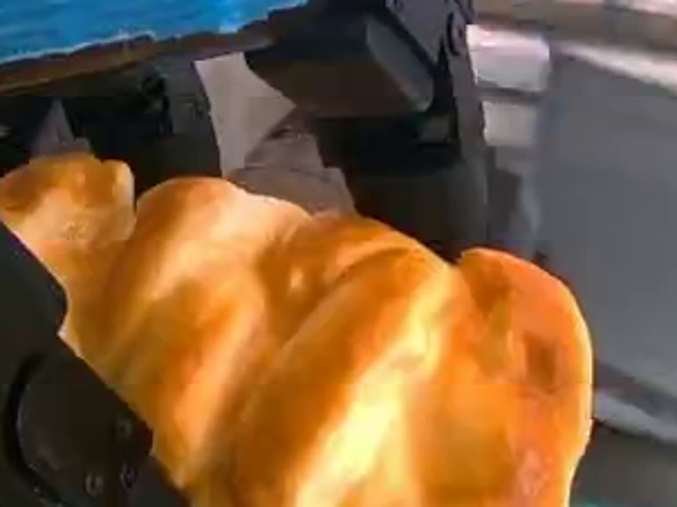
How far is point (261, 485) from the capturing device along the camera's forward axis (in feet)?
0.35

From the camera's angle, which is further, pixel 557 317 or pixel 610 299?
pixel 610 299

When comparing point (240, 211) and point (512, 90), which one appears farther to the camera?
point (512, 90)

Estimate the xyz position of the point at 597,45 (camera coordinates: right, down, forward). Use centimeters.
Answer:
(33.4, -26.8, 112.5)

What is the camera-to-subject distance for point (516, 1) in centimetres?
120.0

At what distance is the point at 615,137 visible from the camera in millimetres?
969

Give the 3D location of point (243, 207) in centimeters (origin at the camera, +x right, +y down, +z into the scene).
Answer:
(-1.3, -0.7, 12.3)

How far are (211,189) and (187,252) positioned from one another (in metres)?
0.01

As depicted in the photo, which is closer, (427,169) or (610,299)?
(427,169)

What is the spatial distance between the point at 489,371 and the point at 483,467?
1.2cm

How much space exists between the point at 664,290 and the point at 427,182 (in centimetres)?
96.3

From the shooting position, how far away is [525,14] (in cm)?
116.7

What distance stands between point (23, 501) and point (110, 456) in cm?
1.2

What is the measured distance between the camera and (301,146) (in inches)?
101.53

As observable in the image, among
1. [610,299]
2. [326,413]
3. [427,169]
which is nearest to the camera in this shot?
[326,413]

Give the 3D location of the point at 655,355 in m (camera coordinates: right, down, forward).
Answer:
(0.373, 0.119, 1.060)

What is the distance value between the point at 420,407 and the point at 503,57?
3.416ft

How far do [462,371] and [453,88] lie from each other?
1.60 inches

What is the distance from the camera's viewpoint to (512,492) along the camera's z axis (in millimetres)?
109

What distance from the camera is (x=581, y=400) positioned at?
0.12 meters

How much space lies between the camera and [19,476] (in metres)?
0.09

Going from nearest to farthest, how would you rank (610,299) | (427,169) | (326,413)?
(326,413)
(427,169)
(610,299)

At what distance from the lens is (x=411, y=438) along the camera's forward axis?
112 millimetres
